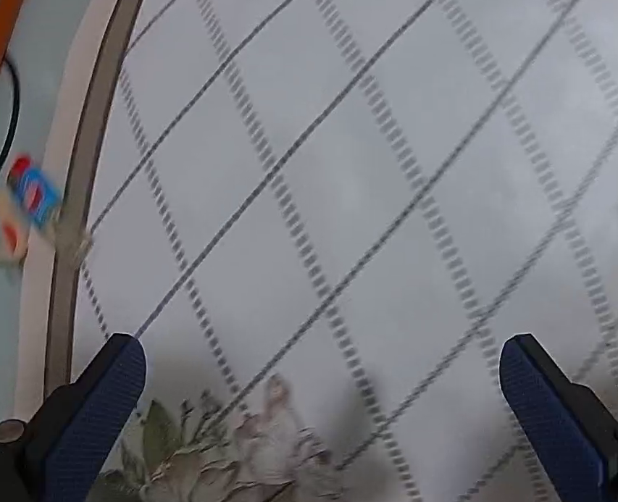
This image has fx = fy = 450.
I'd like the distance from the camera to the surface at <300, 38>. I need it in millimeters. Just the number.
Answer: 203
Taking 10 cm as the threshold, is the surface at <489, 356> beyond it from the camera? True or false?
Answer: true
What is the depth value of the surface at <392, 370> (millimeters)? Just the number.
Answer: 191
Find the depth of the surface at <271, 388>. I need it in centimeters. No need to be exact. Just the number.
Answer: 20
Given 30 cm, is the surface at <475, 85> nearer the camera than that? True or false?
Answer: true
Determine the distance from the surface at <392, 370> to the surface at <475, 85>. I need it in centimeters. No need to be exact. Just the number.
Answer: 14
